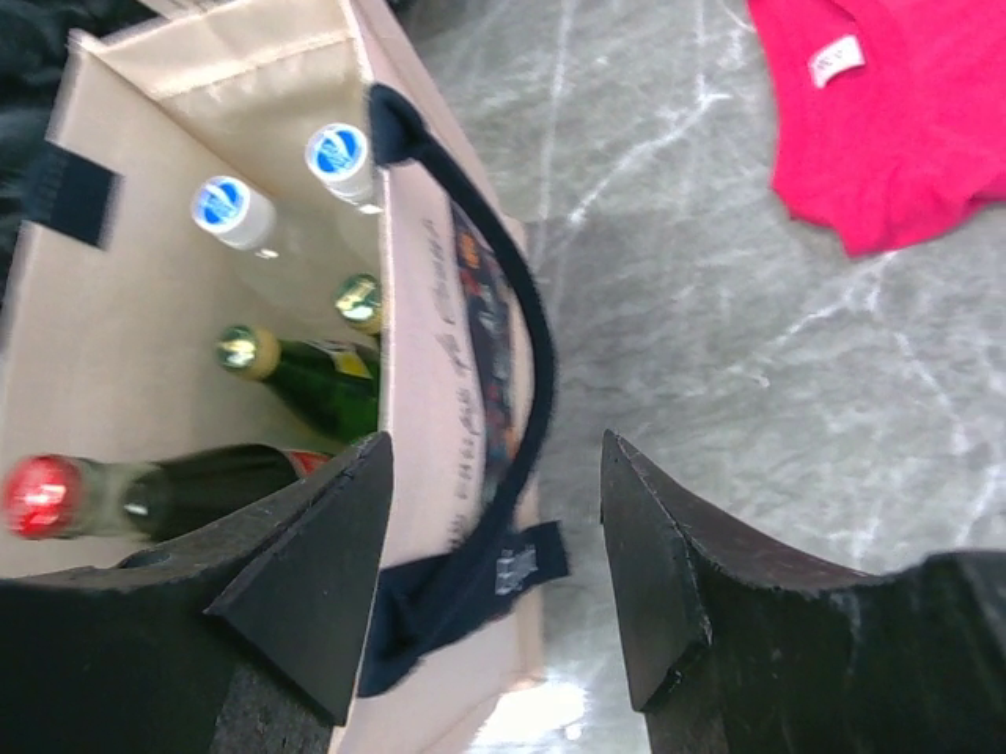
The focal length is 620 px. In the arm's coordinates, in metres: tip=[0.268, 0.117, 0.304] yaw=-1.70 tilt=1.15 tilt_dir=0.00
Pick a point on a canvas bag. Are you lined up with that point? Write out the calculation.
Canvas bag: at (123, 294)
Where the gripper would land if lowered vertically: (633, 503)
Gap right in the picture ≈ -0.220 m
Gap up in the picture ≈ 0.092 m
Picture right, in the arm's axes = (cos(yaw), sin(yaw)) = (cos(-1.70), sin(-1.70)) = (-0.129, -0.992)
Picture up, in the arm's axes = (-sin(yaw), cos(yaw)) = (0.992, -0.129)
Move = gap right × picture right + gap up × picture up = -0.220 × (-0.129, -0.992) + 0.092 × (0.992, -0.129) = (0.120, 0.206) m
New position = tip + move = (0.268, 0.117) + (0.120, 0.206) = (0.388, 0.323) m
Distance to move = √(0.120² + 0.206²) = 0.238 m
Lined up (within 0.02 m)? 0.238 ≥ 0.02, so no
